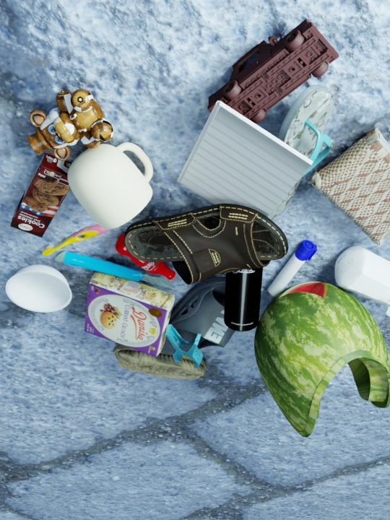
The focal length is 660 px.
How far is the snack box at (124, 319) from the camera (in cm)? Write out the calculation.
Opposite edges: (87, 297), (167, 324)
Actual size parallel to the image plane ≈ 15.3 cm
Apparent size = √((167 − 87)² + (324 − 297)²) = 84 px
Distance from the camera = focal length × actual size ÷ apparent size = 660 × 15.3 ÷ 84 = 120.2 cm
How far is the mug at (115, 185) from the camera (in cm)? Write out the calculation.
Opposite edges: (110, 144), (110, 229)
Actual size parallel to the image plane ≈ 12.2 cm
Apparent size = 229 − 144 = 85 px
Distance from the camera = focal length × actual size ÷ apparent size = 660 × 12.2 ÷ 85 = 94.7 cm
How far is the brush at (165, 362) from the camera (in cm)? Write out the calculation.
Opposite edges: (114, 355), (205, 369)
Actual size parallel to the image plane ≈ 18.6 cm
Apparent size = √((205 − 114)² + (369 − 355)²) = 92 px
Distance from the camera = focal length × actual size ÷ apparent size = 660 × 18.6 ÷ 92 = 133.4 cm
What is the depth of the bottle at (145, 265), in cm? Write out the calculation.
Opposite edges: (117, 239), (172, 279)
Actual size parallel to the image plane ≈ 11.5 cm
Apparent size = √((172 − 117)² + (279 − 239)²) = 68 px
Distance from the camera = focal length × actual size ÷ apparent size = 660 × 11.5 ÷ 68 = 111.6 cm
